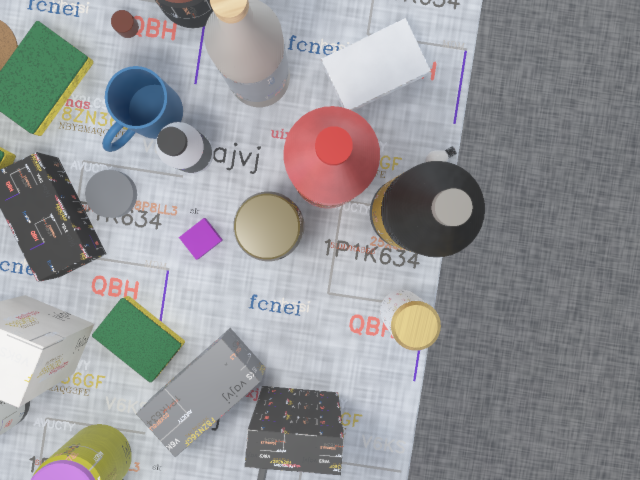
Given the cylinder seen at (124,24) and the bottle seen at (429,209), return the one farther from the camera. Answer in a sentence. For the cylinder seen at (124,24) versus the bottle seen at (429,209), the deeper object is the cylinder.
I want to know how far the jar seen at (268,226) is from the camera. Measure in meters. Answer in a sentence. The jar seen at (268,226) is at a depth of 0.761 m.
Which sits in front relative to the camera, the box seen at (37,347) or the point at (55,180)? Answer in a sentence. Looking at the box seen at (37,347) and the point at (55,180), what sits nearer the lens is the box seen at (37,347).
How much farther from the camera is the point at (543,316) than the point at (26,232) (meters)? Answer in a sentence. The distance from the camera to the point at (543,316) minus the distance to the point at (26,232) comes out to 0.885 m.
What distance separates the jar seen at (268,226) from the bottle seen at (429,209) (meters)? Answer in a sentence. The Euclidean distance from the jar seen at (268,226) to the bottle seen at (429,209) measures 0.230 m.
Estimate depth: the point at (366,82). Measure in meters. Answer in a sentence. Measured from the camera, the point at (366,82) is 0.847 m away.
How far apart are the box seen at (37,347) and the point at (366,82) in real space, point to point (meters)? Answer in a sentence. The box seen at (37,347) and the point at (366,82) are 0.473 m apart.
